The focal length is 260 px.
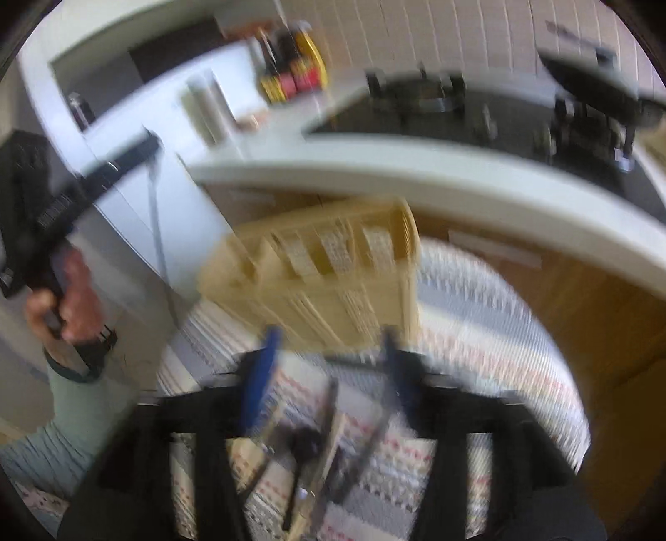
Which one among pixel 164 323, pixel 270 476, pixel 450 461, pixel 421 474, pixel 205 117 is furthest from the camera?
pixel 164 323

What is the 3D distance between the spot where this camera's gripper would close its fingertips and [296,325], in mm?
93

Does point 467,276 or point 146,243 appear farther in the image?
point 146,243

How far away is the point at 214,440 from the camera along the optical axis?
5.3 centimetres

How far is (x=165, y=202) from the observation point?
0.53m

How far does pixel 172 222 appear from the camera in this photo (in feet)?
1.88

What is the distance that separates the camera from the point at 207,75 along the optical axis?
0.40 m

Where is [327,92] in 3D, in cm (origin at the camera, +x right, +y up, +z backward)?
(-1.3, 50.9, -60.3)

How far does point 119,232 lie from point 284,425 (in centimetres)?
56.1

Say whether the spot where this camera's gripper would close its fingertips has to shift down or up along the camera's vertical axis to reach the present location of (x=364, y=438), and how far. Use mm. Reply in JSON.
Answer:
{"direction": "down", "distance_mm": 138}

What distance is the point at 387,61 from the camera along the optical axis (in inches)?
23.00

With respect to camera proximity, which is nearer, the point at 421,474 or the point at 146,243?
the point at 421,474

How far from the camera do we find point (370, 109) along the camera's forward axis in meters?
0.43

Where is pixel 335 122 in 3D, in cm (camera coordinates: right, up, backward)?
(0.7, 27.3, -41.8)

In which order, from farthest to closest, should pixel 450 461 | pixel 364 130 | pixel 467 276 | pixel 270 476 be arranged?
1. pixel 364 130
2. pixel 467 276
3. pixel 270 476
4. pixel 450 461

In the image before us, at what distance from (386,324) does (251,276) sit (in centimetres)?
14.7

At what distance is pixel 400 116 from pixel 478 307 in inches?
13.55

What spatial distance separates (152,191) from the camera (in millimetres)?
494

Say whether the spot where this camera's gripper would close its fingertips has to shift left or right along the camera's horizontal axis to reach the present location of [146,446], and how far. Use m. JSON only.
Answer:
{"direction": "left", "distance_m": 0.052}

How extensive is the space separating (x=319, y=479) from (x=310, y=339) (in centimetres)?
15.9

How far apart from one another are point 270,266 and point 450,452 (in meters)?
0.22

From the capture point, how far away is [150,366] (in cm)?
89.8

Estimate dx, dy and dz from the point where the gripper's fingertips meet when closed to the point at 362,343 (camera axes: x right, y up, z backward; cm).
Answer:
(3.0, -3.9, -12.3)

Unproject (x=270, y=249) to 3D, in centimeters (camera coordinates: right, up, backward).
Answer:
(-5.8, 1.9, -23.7)

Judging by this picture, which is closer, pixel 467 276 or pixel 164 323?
pixel 467 276

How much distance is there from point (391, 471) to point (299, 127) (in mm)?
562

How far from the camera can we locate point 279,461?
0.740 ft
